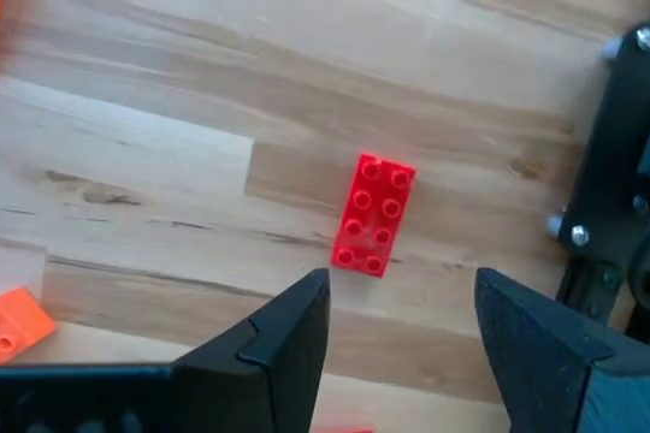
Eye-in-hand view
To shrink the gap between the red block near x=379, y=191 and the orange block near x=16, y=324, which way in the picture should the red block near x=379, y=191 be slid, right or left? Answer: left
Which side of the red block near x=379, y=191 is the midpoint between the red block near x=379, y=191 and the orange block near x=16, y=324, left or right? Answer: left
